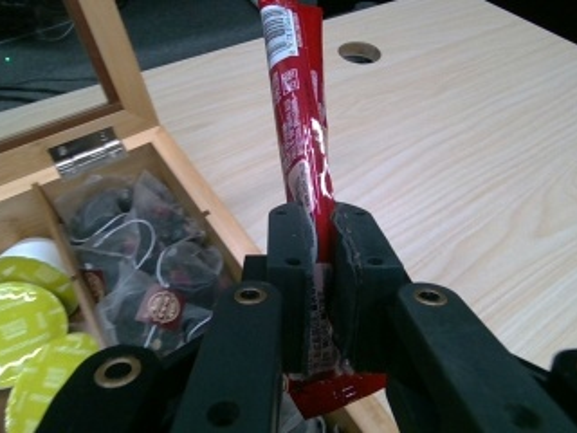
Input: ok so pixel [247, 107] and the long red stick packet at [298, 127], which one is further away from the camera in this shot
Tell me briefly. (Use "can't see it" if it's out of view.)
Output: I'd go with pixel [247, 107].
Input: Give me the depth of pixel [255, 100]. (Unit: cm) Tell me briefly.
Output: It's 39.5 centimetres away.
